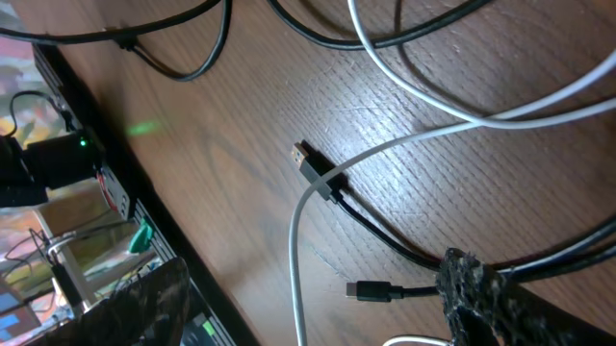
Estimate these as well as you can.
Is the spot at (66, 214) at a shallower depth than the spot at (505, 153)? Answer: No
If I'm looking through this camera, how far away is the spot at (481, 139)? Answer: 13.2 cm
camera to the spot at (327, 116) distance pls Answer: 18.1 cm
